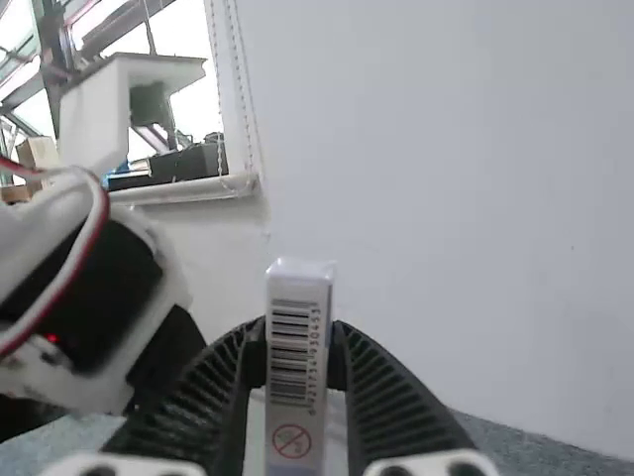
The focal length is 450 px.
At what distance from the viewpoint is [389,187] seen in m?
0.48

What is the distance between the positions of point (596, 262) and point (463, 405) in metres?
0.20

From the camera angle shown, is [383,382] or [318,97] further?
[318,97]

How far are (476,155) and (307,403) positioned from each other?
1.117ft

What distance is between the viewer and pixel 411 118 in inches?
17.67

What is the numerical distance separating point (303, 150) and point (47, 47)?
35.92 inches

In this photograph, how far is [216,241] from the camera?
723mm

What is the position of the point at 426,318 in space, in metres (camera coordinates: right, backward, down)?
(0.107, -0.478, 0.086)

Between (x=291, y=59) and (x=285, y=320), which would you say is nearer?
(x=285, y=320)

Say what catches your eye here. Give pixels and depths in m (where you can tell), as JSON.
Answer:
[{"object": "window", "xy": [178, 98]}, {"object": "small white eraser box", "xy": [300, 288], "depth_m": 0.118}]

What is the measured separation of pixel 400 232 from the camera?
0.48 metres

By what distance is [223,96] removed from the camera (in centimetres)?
64.1

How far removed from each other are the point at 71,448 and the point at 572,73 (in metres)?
0.59

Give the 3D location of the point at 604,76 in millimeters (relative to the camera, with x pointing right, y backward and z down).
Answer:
(206, -330, -119)

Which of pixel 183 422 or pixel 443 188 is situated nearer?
pixel 183 422

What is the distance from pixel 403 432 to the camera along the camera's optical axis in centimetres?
8.6

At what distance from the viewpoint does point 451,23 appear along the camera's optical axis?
1.336 ft

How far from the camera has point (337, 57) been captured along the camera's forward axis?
1.638 feet
